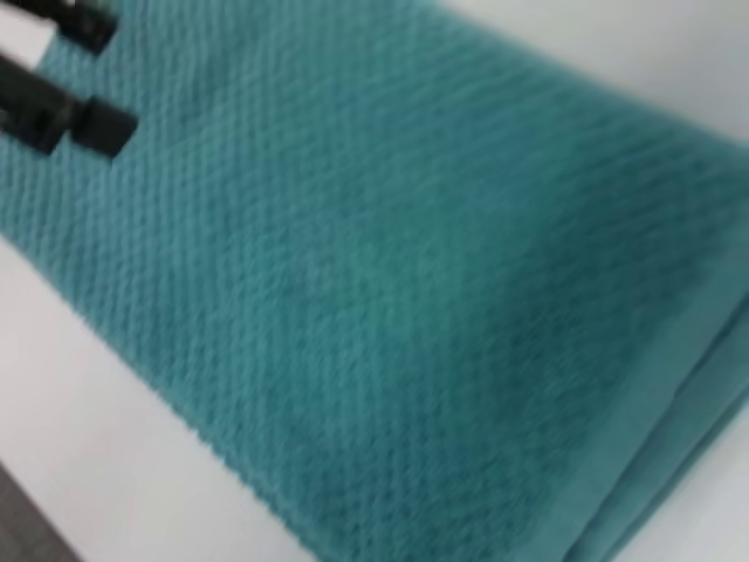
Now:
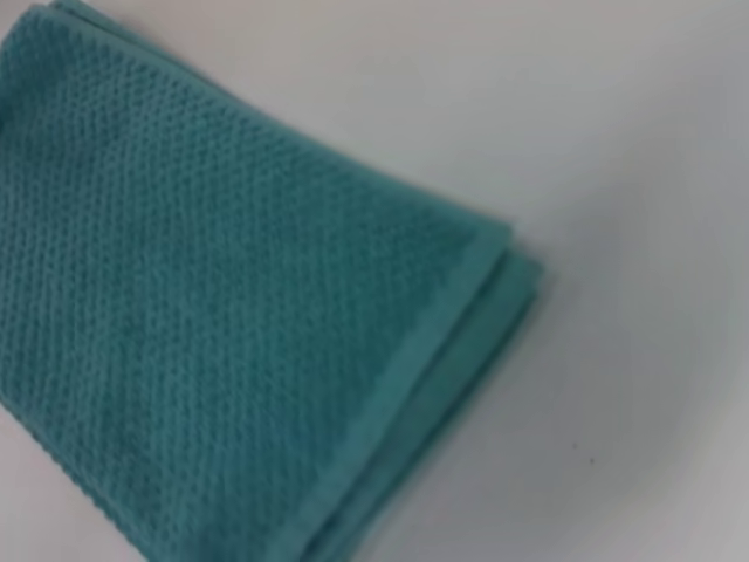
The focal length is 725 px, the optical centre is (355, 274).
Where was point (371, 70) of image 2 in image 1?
out of view
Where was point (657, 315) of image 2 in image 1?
out of view
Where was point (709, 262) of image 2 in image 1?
out of view
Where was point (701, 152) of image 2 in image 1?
out of view
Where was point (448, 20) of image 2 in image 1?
out of view
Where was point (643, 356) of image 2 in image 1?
out of view
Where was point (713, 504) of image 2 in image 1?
out of view
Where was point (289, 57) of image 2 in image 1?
out of view
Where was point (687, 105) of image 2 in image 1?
out of view
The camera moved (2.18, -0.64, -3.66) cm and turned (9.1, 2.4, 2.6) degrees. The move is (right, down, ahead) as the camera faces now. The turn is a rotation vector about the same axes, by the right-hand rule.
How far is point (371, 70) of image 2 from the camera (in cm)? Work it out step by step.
Same point in image 1: out of view, so can't triangulate
Estimated depth ≈ 32.5 cm
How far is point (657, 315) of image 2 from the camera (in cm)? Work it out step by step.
Same point in image 1: out of view, so can't triangulate
Estimated depth ≈ 28.3 cm
